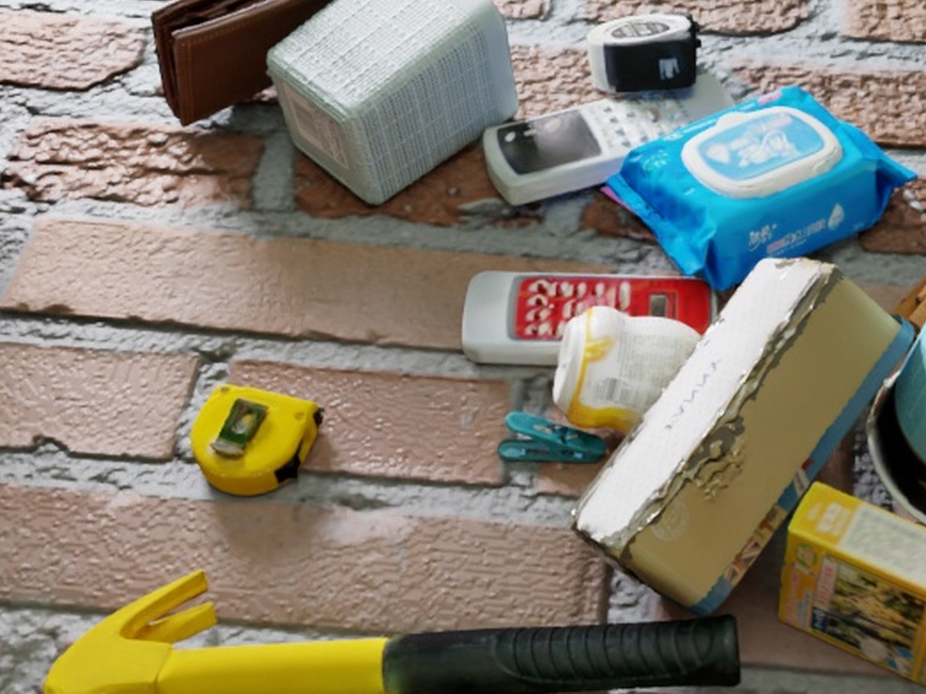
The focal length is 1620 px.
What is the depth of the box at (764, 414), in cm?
75.6
